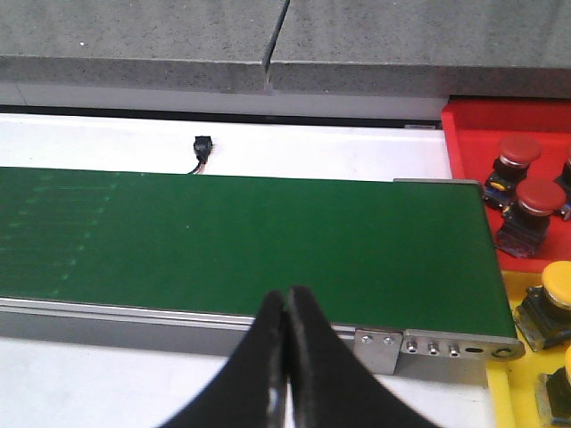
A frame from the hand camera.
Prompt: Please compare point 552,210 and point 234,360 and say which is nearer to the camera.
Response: Going with point 234,360.

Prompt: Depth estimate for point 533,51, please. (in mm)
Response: Approximately 494 millimeters.

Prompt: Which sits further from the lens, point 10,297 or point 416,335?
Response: Point 10,297 is more distant.

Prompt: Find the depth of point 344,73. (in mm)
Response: Roughly 511 millimeters.

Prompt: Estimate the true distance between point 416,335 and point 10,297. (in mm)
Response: approx 310 millimeters

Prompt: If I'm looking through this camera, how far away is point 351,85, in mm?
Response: The camera is 521 millimeters from point 351,85.

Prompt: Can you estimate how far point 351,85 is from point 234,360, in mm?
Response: Just about 481 millimeters.

